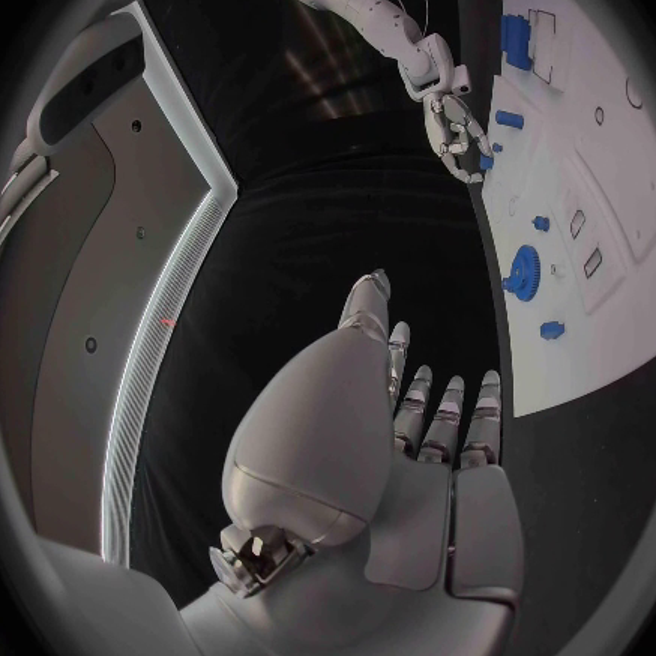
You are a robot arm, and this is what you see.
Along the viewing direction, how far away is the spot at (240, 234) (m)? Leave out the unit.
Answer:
1.259
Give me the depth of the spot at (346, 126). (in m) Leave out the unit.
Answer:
1.069
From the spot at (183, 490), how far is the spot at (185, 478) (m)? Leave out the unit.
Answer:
0.052
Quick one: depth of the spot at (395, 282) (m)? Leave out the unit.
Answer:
0.728
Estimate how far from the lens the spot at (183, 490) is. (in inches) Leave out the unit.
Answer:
29.6
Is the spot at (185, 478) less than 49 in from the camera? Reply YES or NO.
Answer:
YES
